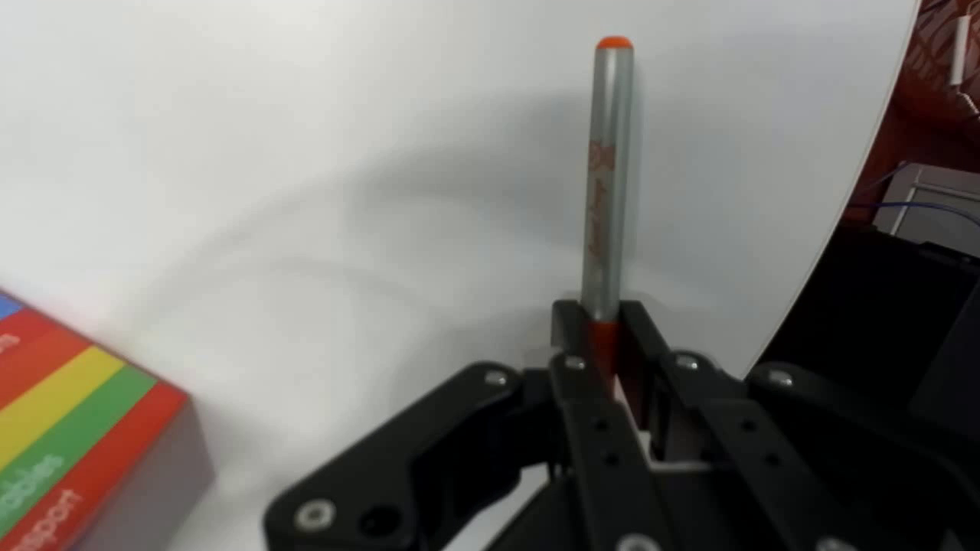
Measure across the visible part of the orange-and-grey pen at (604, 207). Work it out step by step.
Actual span: about 1.1 cm
Edge pixels: (586, 207), (624, 209)
Apparent span = sqrt((624 - 586)^2 + (209 - 207)^2) = 38 px
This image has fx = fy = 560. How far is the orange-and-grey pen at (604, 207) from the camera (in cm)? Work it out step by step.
Depth = focal length * actual span / apparent span = 560 * 1.1 / 38 = 16.2 cm
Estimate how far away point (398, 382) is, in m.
0.185
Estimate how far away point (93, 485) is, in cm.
13.4
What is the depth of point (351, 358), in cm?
18.0
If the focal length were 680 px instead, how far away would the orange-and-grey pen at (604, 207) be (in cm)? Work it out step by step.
Depth = focal length * actual span / apparent span = 680 * 1.1 / 38 = 19.7 cm
